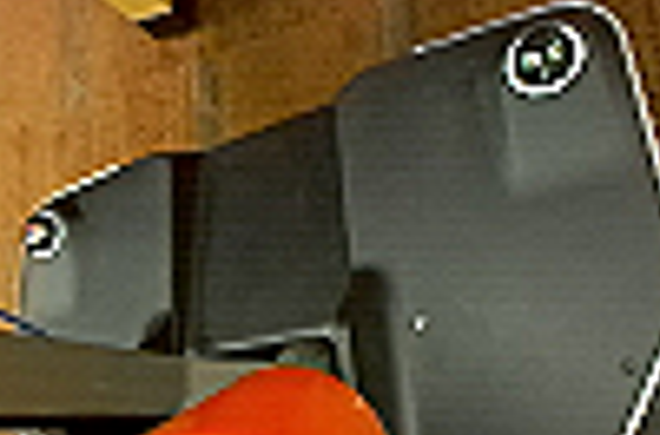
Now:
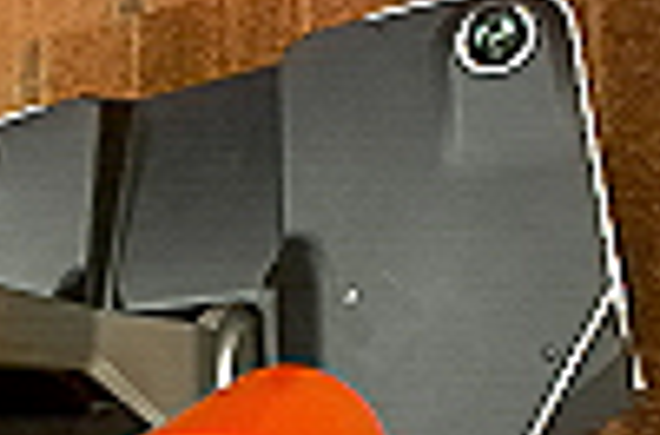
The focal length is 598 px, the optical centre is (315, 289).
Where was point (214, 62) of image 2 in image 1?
[270, 105]
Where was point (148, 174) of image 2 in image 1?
[218, 220]
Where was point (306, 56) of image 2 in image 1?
[359, 94]
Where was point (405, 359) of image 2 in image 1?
[481, 381]
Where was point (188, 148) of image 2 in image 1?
[253, 192]
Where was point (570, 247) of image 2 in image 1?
[642, 258]
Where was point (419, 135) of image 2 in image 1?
[475, 160]
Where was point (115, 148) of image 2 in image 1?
[187, 199]
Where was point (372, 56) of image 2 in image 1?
[423, 89]
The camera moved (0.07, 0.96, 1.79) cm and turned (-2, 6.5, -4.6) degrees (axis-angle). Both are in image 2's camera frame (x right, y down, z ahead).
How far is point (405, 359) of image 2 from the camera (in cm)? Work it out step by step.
In image 1: (481, 381)
Lens distortion: small
Corrected for the turn = (481, 381) rotated by (2, -6.5, 4.6) degrees = (403, 368)
Parallax in y = 368 − 359 = 9 px, too small to triangulate
Estimated depth ≈ 43.1 cm
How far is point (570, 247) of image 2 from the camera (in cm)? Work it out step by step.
In image 1: (642, 258)
Lens distortion: small
Corrected for the turn = (642, 258) rotated by (2, -6.5, 4.6) degrees = (561, 262)
Parallax in y = 262 − 247 = 15 px
Pixels from centre = 262 − 289 = -27 px
Depth = (focal length × move down − pixels from centre × move ahead) ÷ parallax = (598 × 0.96 − (-27) × 1.79) ÷ 15 = (574.08 − (-48.33)) ÷ 15 = 622.41 ÷ 15 = 41.5 cm
